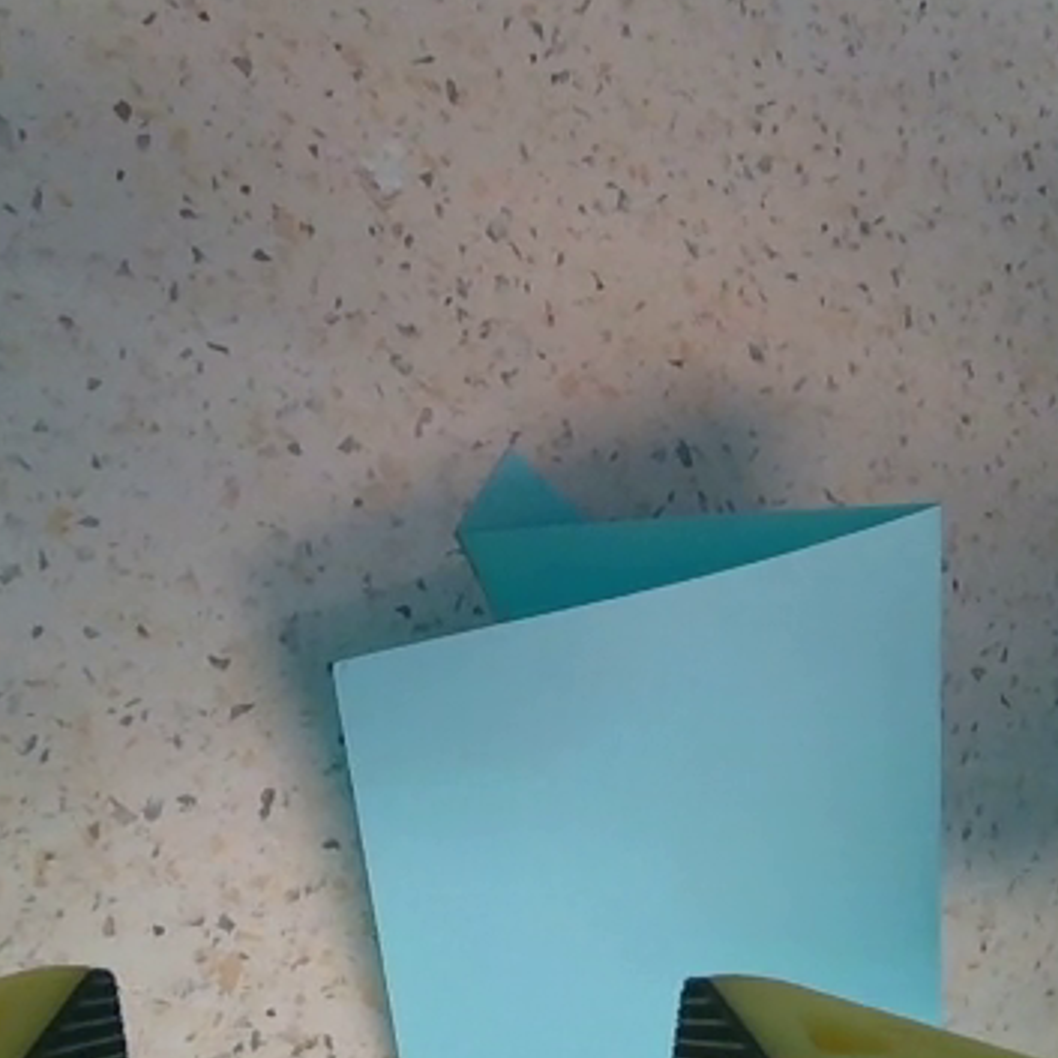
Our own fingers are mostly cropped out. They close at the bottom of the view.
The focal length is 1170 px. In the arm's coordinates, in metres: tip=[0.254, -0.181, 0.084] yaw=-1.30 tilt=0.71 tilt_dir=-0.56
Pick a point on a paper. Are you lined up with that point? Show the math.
Paper: at (654, 840)
Spot straight below the gripper: (104, 841)
Gap right in the picture ≈ 0.076 m
Gap up in the picture ≈ -0.004 m
Picture right, in the arm's axes = (cos(yaw), sin(yaw)) = (cos(-1.30), sin(-1.30)) = (0.267, -0.964)
Picture up, in the arm's axes = (-sin(yaw), cos(yaw)) = (0.964, 0.267)
Move = gap right * picture right + gap up * picture up = 0.076 * (0.267, -0.964) + (-0.004) * (0.964, 0.267) = (0.016, -0.074) m
New position = tip + move = (0.254, -0.181) + (0.016, -0.074) = (0.270, -0.255) m
Distance to move = sqrt(0.016^2 + (-0.074)^2) = 0.076 m
Lined up (within 0.02 m)? 0.076 >= 0.02, so no
